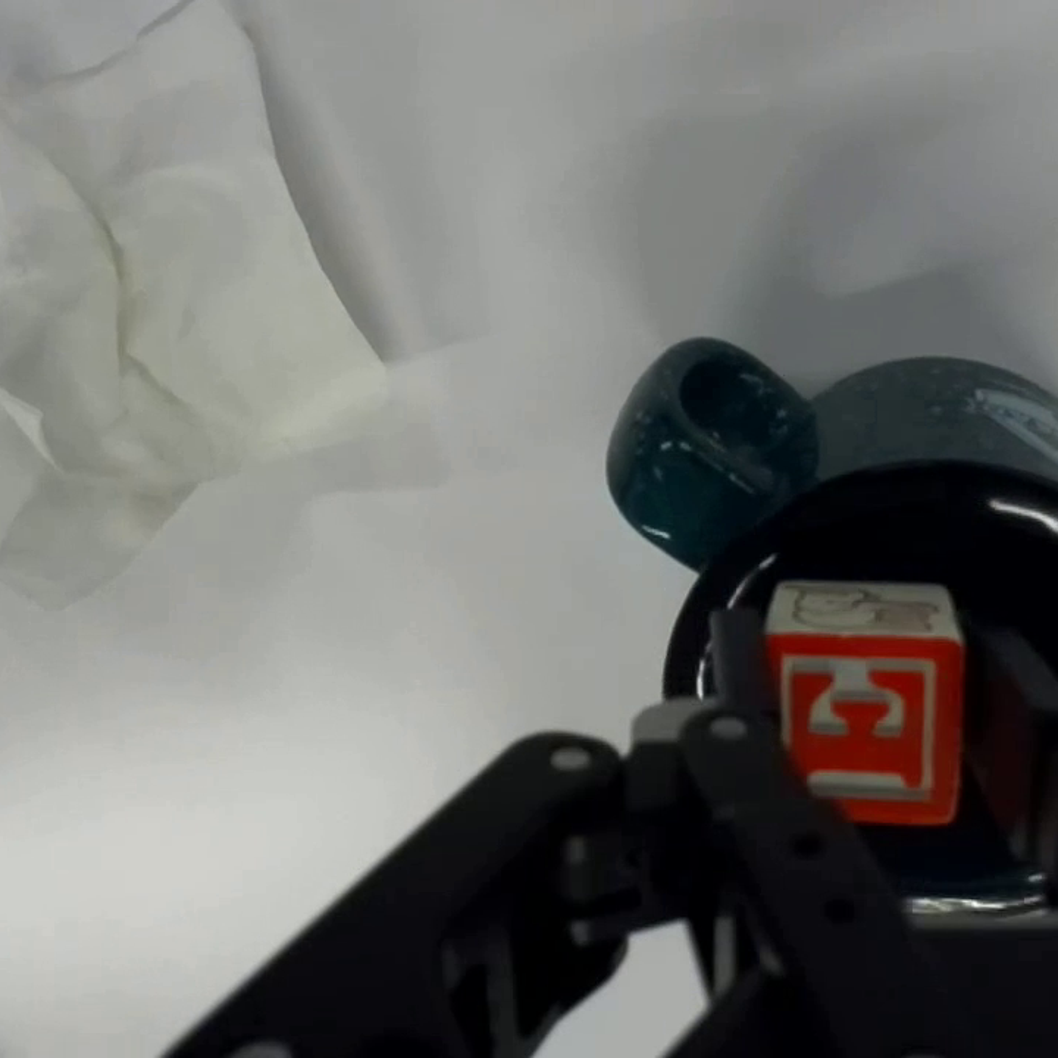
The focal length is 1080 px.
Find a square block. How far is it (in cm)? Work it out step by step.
Pixel: (864, 641)
Edge pixels: (864, 584), (864, 822)
Apparent size = 822 - 584 = 238 px
Physical size ≈ 3.8 cm
Distance = focal length * physical size / apparent size = 1080 * 3.8 / 238 = 17.2 cm
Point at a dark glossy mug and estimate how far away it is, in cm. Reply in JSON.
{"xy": [923, 475], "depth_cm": 18.9}
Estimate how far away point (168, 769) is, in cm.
39.1
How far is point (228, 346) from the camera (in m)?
0.287
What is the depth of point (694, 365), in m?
0.247
